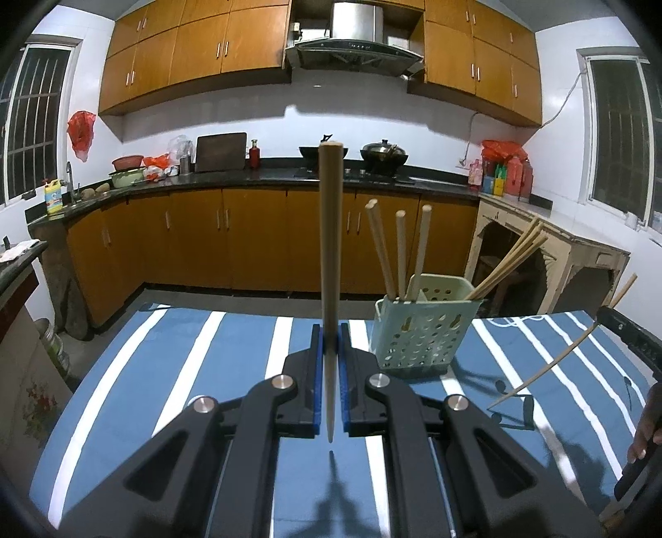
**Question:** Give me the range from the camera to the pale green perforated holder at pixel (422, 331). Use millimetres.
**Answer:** 300 millimetres.

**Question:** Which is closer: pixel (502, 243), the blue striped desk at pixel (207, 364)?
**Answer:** The blue striped desk at pixel (207, 364).

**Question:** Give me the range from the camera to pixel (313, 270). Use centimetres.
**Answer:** 157.1 centimetres.

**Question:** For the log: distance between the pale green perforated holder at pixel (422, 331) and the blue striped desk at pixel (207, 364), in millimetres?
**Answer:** 315 millimetres.

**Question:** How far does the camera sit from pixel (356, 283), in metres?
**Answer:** 1.632 metres.

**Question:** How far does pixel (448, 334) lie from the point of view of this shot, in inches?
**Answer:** 12.1 inches.

